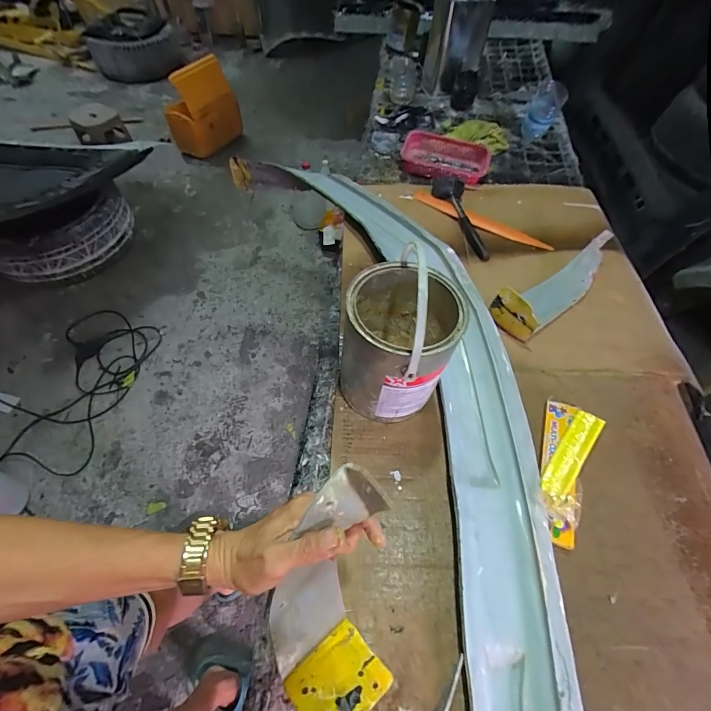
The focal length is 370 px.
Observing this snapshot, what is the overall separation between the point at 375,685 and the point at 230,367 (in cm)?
125.6

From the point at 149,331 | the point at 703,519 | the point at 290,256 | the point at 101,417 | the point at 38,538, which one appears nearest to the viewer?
the point at 38,538

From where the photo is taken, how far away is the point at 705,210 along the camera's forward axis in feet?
4.71

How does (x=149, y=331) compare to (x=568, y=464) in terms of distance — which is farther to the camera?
(x=149, y=331)

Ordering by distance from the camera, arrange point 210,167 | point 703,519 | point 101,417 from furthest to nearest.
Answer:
point 210,167 → point 101,417 → point 703,519

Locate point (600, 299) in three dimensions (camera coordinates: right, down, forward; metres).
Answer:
(0.510, -0.117, 0.772)

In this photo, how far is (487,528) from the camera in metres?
0.51

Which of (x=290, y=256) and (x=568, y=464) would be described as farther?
(x=290, y=256)

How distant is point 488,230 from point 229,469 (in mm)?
1102

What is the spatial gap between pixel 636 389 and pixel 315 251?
147.1 cm

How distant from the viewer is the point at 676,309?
152.9 cm

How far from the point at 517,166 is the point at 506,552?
41.02 inches

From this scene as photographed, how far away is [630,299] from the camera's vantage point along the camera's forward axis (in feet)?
2.56

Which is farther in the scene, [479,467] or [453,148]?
[453,148]

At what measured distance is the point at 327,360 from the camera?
0.68m

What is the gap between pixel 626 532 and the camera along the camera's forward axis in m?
0.52

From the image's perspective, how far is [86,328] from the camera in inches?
63.03

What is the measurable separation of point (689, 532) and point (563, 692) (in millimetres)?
293

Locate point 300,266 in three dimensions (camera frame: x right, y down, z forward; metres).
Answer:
(-0.267, -0.432, 1.808)

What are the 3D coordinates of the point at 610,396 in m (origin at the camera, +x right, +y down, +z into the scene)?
(0.441, 0.071, 0.641)

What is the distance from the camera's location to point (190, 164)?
2146 mm

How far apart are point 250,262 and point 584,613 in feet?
5.68

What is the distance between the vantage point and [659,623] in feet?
1.51
